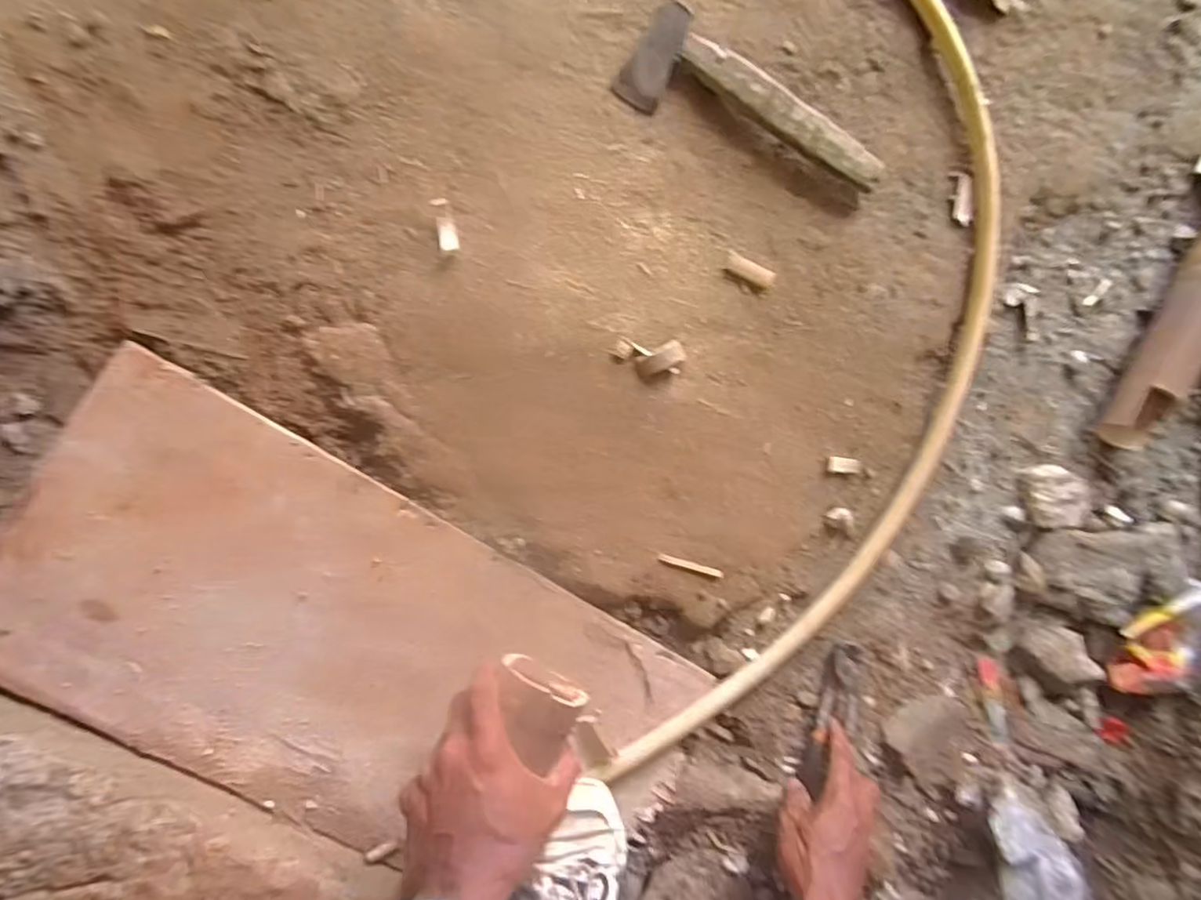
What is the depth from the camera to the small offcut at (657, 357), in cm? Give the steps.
Opposite edges: (637, 374), (685, 350)
True size parallel to the image plane ≈ 5.1 cm
Apparent size = √((685 − 637)² + (374 − 350)²) = 54 px
Focal length ≈ 620 px
Depth = focal length × true size / apparent size = 620 × 5.1 / 54 = 58.6 cm
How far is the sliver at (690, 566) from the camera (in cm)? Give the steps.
Opposite edges: (657, 556), (723, 577)
True size parallel to the image plane ≈ 6.9 cm
Apparent size = √((723 − 657)² + (577 − 556)²) = 69 px
Depth = focal length × true size / apparent size = 620 × 6.9 / 69 = 62.0 cm
